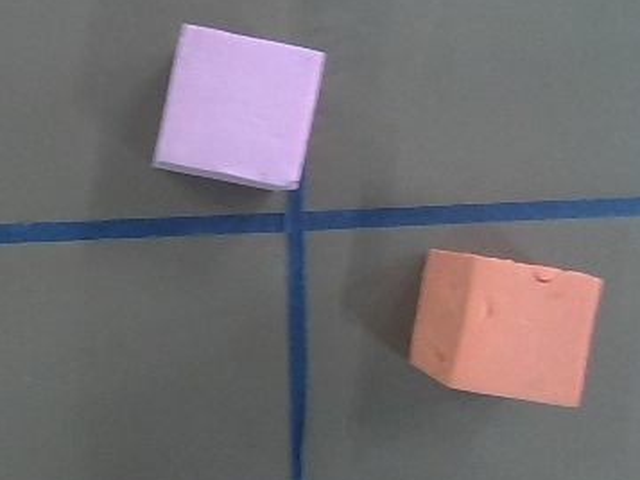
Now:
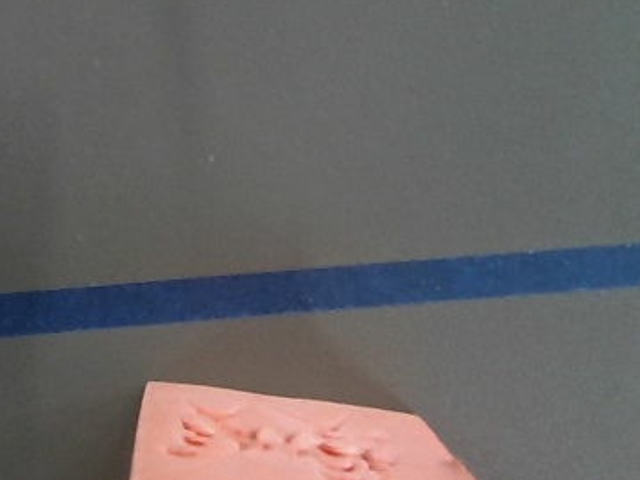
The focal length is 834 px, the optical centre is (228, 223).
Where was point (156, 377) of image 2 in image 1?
[433, 247]
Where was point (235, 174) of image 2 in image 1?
[469, 161]
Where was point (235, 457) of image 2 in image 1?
[495, 260]
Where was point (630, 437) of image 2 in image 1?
[631, 284]
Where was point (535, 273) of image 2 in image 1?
[591, 209]
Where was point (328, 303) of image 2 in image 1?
[505, 218]
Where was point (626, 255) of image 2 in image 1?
[629, 203]
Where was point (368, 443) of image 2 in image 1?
[533, 267]
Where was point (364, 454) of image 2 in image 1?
[535, 267]
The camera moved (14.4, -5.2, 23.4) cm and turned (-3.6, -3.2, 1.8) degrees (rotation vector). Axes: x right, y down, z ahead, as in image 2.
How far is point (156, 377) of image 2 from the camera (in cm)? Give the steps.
Same point in image 1: (433, 247)
Lens distortion: small
Without the rotation = (433, 247) rotated by (3.6, 3.2, -1.8) degrees = (483, 187)
Parallax in x = 483 - 156 = 327 px
Pixels from centre = 483 - 228 = 255 px
Depth = (focal length · move right - pixels from centre · move ahead) / parallax = (834 · 14.4 - 255 · 23.4) / 327 = (12009.6 - 5967) / 327 = 6042.6 / 327 = 18.5 cm
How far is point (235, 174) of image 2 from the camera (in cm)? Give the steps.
Same point in image 1: (469, 161)
Lens distortion: small
Without the rotation = (469, 161) rotated by (3.6, 3.2, -1.8) degrees = (519, 98)
Parallax in x = 519 - 235 = 284 px
Pixels from centre = 519 - 228 = 291 px
Depth = (focal length · move right - pixels from centre · move ahead) / parallax = (834 · 14.4 - 291 · 23.4) / 284 = (12009.6 - 6809.4) / 284 = 5200.2 / 284 = 18.3 cm
